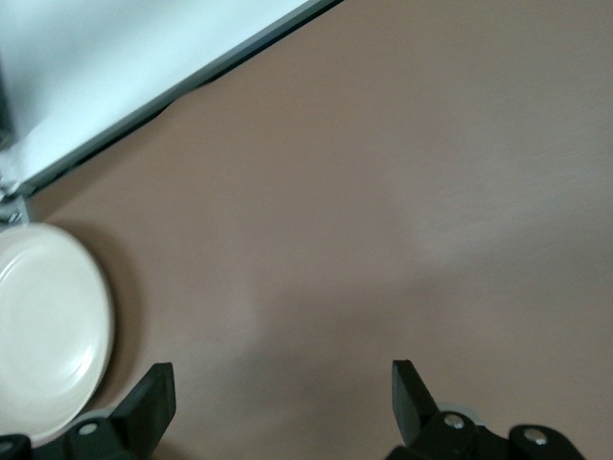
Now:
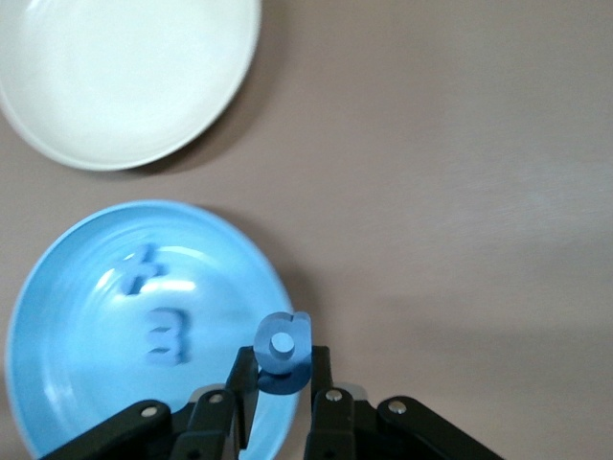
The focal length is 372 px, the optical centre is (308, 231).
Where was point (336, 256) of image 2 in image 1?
[232, 431]
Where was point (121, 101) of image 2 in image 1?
[61, 343]
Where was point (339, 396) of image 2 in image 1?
on the gripper
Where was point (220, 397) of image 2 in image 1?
on the gripper
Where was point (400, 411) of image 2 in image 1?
on the gripper
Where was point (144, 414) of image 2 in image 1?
on the gripper
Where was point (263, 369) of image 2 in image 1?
moved
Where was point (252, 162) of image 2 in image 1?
hidden
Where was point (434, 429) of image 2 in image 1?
on the gripper
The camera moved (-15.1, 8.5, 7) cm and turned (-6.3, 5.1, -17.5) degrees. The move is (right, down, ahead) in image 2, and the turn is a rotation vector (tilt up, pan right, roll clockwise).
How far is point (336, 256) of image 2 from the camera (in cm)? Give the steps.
Match in image 1: (232, 431)
Lens distortion: small
Corrected for the turn = (232, 431) rotated by (6.3, -5.1, 17.5) degrees = (152, 351)
Shift in x = 152 - 336 = -184 px
Pixels from centre = 152 - 308 = -156 px
Depth = (focal length * move right - pixels from centre * move ahead) / shift = (372 * (-15.1) - (-156) * 7) / (-184) = (-5617.2 - (-1092)) / (-184) = -4525.2 / (-184) = 24.6 cm
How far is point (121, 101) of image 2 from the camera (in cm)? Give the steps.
Match in image 1: (61, 343)
Lens distortion: small
Corrected for the turn = (61, 343) rotated by (6.3, -5.1, 17.5) degrees = (-3, 219)
Shift in x = -3 - 121 = -124 px
Pixels from centre = -3 - 308 = -311 px
Depth = (focal length * move right - pixels from centre * move ahead) / shift = (372 * (-15.1) - (-311) * 7) / (-124) = (-5617.2 - (-2177)) / (-124) = -3440.2 / (-124) = 27.7 cm
